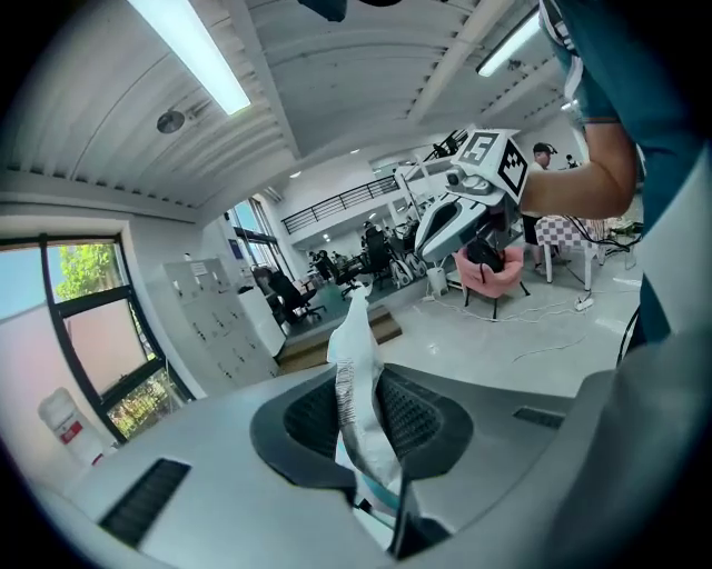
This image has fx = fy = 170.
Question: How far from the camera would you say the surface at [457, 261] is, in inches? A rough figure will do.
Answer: 112 in.

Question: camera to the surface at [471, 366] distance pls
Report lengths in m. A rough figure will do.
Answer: 1.79 m.

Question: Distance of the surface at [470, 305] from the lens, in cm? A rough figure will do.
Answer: 300 cm.

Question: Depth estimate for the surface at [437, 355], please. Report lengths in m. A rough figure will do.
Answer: 2.28 m.

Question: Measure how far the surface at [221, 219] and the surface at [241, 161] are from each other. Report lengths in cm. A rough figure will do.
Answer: 288 cm.

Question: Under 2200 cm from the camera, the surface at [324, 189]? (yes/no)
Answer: Yes.

